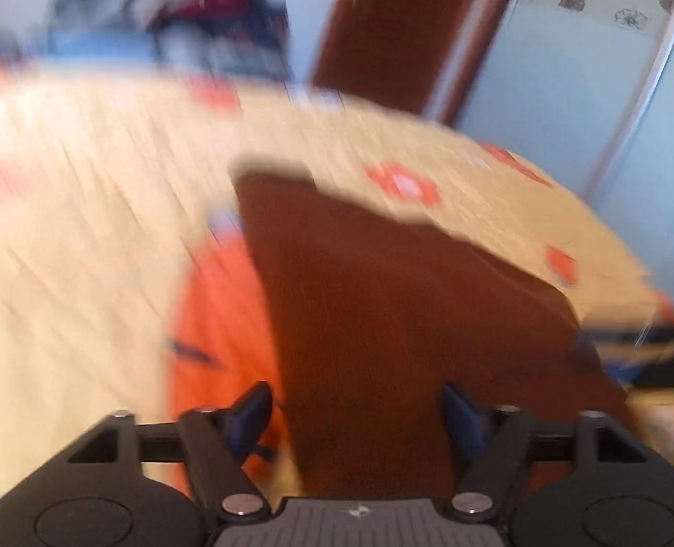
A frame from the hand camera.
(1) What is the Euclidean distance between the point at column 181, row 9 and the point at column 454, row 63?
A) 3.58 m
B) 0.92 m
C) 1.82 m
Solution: C) 1.82 m
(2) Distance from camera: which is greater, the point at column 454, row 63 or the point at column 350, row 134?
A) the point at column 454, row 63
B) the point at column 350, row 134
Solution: A) the point at column 454, row 63
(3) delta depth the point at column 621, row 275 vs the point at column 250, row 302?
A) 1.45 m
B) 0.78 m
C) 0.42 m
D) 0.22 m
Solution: D) 0.22 m
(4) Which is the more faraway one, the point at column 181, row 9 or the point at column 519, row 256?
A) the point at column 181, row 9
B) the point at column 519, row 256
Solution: A) the point at column 181, row 9
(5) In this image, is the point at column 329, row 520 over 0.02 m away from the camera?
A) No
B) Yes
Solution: B) Yes
